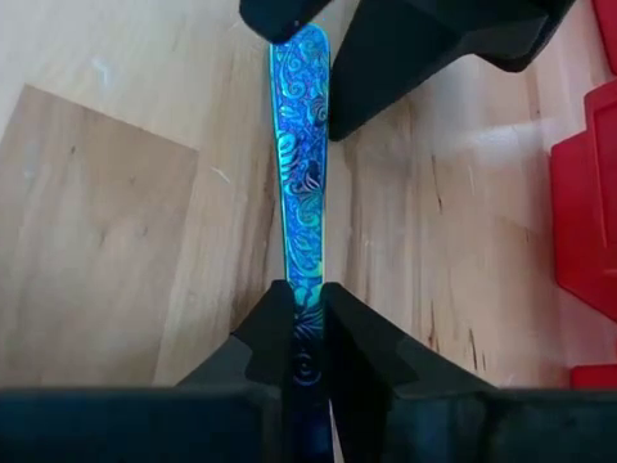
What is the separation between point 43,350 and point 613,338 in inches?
10.15

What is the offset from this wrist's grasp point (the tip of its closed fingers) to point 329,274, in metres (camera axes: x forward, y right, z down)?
(0.019, 0.006, -0.005)

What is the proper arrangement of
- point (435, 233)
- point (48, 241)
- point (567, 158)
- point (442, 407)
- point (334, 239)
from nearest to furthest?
1. point (442, 407)
2. point (48, 241)
3. point (334, 239)
4. point (435, 233)
5. point (567, 158)

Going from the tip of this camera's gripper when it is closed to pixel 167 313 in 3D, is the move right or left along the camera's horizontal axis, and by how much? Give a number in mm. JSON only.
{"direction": "left", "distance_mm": 33}

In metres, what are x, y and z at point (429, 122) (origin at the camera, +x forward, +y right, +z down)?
(0.181, 0.051, -0.046)

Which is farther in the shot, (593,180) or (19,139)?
(593,180)

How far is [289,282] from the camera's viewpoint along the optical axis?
0.106m

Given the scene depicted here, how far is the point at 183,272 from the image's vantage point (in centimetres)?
10.1

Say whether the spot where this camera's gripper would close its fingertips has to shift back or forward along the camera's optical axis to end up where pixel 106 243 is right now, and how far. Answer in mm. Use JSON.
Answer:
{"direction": "back", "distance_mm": 18}

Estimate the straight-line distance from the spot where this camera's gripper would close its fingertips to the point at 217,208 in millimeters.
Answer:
35

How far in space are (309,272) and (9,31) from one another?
9.2cm

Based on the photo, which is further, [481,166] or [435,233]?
[481,166]

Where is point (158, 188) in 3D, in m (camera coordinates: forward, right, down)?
(0.102, -0.038, -0.011)

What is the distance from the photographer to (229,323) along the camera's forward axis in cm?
10.5

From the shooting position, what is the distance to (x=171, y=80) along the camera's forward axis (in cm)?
11.2

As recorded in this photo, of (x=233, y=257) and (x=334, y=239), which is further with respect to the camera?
(x=334, y=239)

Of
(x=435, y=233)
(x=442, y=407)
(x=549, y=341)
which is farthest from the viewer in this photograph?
(x=549, y=341)

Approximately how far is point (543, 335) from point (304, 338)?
0.454 feet

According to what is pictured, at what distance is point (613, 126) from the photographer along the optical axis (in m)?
0.199

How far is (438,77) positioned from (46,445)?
201 mm

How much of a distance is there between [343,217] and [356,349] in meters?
0.071

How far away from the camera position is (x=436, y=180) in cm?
17.3

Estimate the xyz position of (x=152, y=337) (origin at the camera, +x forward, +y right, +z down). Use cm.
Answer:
(9.3, -3.6, 2.4)

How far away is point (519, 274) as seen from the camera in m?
0.193

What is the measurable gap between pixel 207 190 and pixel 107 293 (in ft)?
0.122

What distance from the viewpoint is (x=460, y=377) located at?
0.209 feet

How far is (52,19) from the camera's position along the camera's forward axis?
96 mm
